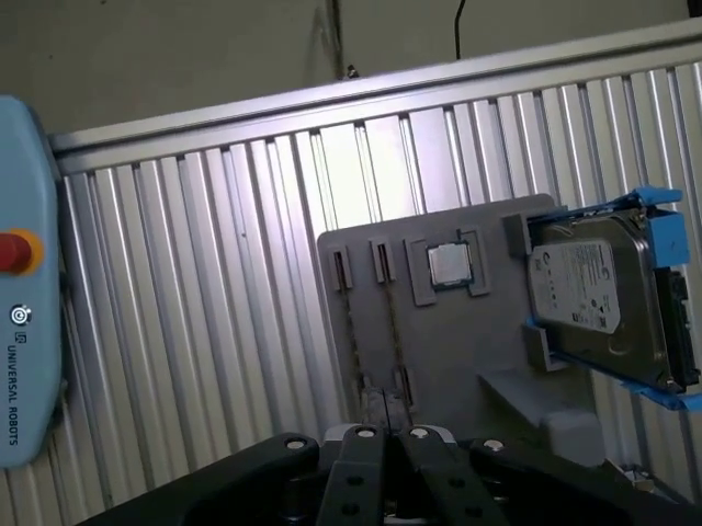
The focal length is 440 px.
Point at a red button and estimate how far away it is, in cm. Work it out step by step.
Pixel: (15, 249)
Opposite edges: (15, 235), (15, 272)
Span in the image = 272 - 235 = 37 px
True span ~ 2.8 cm
Depth = focal length * true span / span in the image = 440 * 2.8 / 37 = 33.3 cm
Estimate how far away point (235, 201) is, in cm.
37.7
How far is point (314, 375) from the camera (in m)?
0.377
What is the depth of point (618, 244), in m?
0.241
